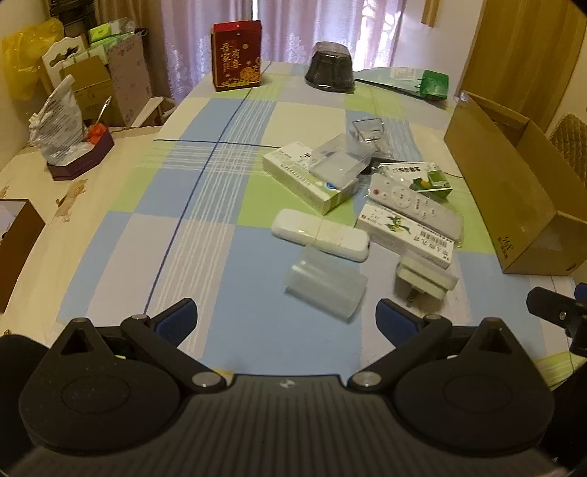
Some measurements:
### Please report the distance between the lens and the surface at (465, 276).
29.5 cm

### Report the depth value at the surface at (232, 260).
29.4 cm

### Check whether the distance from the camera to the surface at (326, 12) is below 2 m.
Yes

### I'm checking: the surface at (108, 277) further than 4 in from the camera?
Yes

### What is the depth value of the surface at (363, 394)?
5.5 cm

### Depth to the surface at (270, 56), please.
137.7 cm

